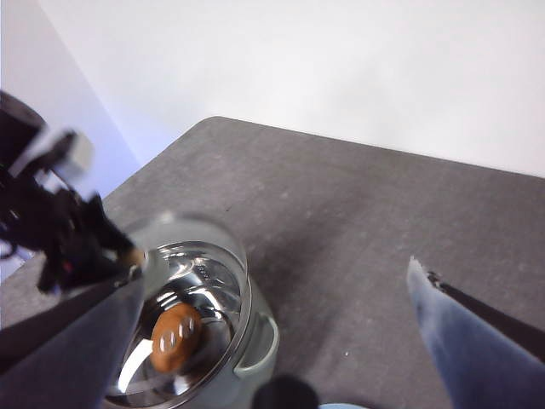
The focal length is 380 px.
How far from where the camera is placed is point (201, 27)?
87.0 centimetres

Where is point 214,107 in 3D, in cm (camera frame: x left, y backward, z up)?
(18.0, -106.1, 26.4)

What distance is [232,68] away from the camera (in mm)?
911

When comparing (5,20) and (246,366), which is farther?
(5,20)

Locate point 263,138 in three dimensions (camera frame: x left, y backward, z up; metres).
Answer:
(0.039, -0.944, 0.160)

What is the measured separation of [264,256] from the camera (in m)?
0.673

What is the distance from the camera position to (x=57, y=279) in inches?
14.04

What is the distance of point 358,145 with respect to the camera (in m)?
0.833

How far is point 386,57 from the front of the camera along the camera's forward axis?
2.184 ft

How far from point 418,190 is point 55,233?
1.875 feet

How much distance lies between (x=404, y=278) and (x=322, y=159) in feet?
1.114

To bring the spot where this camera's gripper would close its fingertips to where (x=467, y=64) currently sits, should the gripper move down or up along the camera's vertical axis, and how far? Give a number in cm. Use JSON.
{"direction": "up", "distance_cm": 24.0}

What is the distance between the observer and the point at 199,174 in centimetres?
90.0

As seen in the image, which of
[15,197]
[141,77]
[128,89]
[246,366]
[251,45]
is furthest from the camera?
[128,89]

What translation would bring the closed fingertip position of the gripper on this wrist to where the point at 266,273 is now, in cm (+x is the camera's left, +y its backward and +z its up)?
(2.2, -51.1, -9.3)

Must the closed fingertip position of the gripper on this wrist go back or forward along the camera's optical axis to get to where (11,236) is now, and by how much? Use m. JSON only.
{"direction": "forward", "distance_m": 0.200}

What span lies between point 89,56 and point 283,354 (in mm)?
1157

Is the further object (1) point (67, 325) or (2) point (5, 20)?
(2) point (5, 20)

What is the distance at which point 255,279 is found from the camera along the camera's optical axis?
64.1cm

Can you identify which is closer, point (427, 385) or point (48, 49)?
point (427, 385)

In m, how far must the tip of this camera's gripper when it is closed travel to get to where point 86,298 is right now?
0.060

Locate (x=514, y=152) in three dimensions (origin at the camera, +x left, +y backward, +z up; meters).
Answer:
(-0.395, -0.647, 0.086)

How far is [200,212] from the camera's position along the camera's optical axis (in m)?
0.798

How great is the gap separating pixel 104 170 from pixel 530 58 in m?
1.339

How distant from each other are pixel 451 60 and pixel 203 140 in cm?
62.2

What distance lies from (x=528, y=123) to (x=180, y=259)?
1.868 ft

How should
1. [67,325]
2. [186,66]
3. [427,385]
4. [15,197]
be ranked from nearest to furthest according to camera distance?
[67,325] → [15,197] → [427,385] → [186,66]
